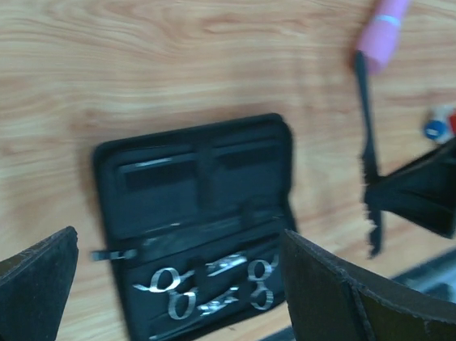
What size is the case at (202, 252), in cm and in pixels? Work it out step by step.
True size ≈ 20.9 cm
Edges: (181, 129), (215, 329)
Size in the image = √((215 − 181)² + (329 − 129)²) = 203 px
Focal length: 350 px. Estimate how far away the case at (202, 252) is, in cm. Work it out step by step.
Depth = focal length × true size ÷ size in the image = 350 × 20.9 ÷ 203 = 36.0 cm
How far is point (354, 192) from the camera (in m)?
0.47
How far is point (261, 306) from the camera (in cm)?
39.1
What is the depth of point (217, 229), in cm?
37.0
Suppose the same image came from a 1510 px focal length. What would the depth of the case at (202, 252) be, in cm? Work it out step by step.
Depth = focal length × true size ÷ size in the image = 1510 × 20.9 ÷ 203 = 155.5 cm
